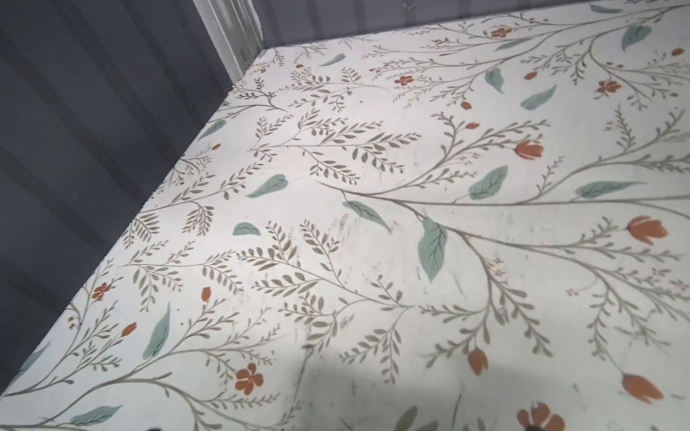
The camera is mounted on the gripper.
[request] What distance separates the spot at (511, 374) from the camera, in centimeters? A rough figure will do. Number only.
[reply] 14
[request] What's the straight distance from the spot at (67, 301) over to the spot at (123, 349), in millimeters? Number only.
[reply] 137
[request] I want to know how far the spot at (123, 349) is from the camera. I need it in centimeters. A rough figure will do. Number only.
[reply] 20
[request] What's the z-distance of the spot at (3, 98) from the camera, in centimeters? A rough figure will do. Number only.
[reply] 25
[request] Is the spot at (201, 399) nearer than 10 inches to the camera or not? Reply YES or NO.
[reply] YES
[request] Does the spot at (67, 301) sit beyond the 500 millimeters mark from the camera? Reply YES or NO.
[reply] NO
